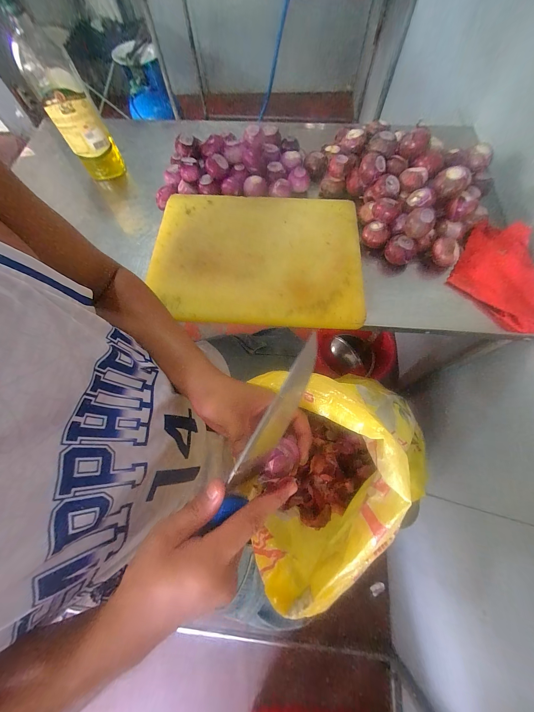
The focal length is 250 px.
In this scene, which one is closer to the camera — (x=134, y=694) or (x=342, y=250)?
(x=342, y=250)

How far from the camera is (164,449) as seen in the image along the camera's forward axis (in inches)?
11.81

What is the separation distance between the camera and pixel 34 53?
0.428 m

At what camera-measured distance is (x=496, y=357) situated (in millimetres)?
520

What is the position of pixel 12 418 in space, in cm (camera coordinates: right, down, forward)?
(-17.6, 4.3, 17.4)

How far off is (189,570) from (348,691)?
1154 millimetres

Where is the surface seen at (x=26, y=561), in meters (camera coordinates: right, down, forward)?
(-0.166, 0.142, 0.174)

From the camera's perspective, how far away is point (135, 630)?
0.201m

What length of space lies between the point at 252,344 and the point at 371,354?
1.984 ft

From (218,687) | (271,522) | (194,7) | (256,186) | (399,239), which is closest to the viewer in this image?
(271,522)

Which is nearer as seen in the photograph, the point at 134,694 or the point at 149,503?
the point at 149,503

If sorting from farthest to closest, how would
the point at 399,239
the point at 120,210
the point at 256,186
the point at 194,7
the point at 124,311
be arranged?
the point at 194,7 → the point at 120,210 → the point at 256,186 → the point at 399,239 → the point at 124,311

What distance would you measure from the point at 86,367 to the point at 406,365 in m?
0.972

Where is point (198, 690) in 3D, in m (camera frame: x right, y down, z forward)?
(-0.236, 1.153, 0.869)

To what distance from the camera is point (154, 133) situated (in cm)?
69.8

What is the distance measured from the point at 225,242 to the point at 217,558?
1.595 ft

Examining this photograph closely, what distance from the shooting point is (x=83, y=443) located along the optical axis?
22.5 cm

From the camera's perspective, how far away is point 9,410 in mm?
172

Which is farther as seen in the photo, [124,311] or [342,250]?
[342,250]

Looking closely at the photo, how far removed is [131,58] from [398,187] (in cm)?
184.1

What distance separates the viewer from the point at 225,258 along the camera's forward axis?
1.584ft

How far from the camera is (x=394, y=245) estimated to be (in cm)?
47.7

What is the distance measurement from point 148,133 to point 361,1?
2.676 feet
